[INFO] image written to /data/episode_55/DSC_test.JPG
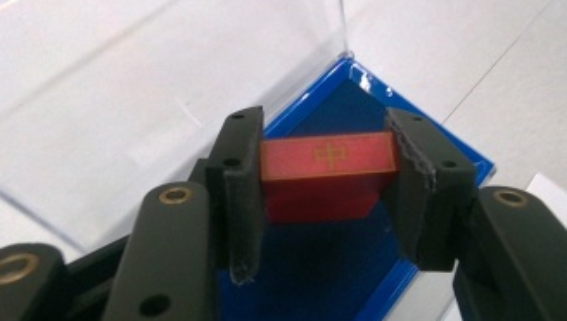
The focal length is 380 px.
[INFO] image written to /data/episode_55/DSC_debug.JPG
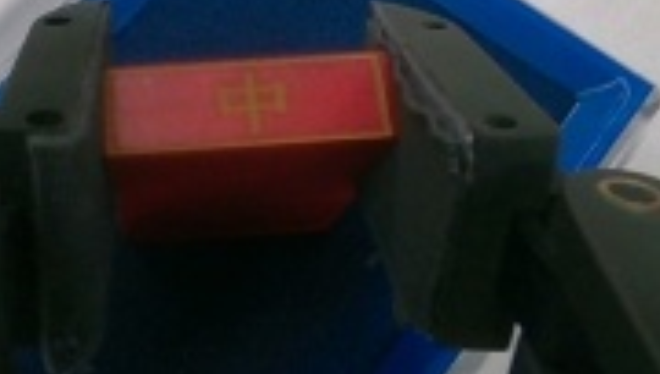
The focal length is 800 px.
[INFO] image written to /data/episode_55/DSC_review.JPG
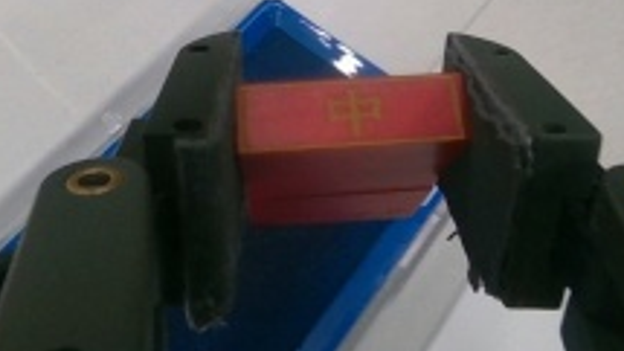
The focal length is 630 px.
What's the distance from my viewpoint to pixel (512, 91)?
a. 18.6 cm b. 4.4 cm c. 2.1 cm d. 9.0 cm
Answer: d
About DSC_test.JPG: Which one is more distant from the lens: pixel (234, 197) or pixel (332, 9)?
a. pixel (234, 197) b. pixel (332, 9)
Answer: b
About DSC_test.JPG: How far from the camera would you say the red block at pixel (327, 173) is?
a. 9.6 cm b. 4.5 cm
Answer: a
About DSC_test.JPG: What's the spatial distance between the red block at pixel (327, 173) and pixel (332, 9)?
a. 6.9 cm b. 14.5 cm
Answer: b
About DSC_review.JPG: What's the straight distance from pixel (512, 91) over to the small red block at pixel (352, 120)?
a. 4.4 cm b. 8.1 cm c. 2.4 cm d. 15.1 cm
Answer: c
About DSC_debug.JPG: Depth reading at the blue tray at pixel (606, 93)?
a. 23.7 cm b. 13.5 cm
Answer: b
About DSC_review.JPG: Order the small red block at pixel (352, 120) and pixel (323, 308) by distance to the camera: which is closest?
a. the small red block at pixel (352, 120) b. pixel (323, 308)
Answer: a
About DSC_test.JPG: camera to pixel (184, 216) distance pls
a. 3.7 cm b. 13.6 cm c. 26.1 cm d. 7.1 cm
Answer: d
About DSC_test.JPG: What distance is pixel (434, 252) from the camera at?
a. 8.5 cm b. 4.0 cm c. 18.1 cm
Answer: a
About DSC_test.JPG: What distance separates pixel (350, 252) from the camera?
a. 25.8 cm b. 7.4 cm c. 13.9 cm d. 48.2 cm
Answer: c
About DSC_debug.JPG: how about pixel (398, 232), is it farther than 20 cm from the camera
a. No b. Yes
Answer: a
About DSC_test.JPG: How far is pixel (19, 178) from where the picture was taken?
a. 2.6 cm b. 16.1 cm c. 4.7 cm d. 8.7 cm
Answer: b
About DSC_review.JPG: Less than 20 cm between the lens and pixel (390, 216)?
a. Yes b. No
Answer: a
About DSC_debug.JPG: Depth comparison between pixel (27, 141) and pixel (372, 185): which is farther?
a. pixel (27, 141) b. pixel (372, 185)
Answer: b
